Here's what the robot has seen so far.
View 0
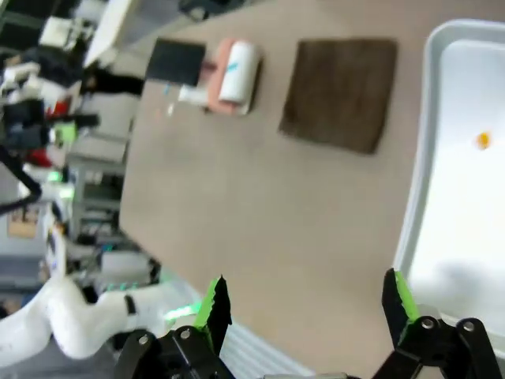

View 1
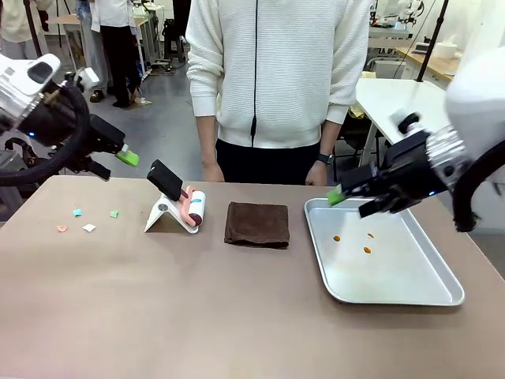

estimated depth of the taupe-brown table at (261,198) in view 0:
17.1 in
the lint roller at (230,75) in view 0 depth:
16.5 in
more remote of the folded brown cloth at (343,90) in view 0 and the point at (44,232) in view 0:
the point at (44,232) in view 0
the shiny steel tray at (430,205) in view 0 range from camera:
10.5 in
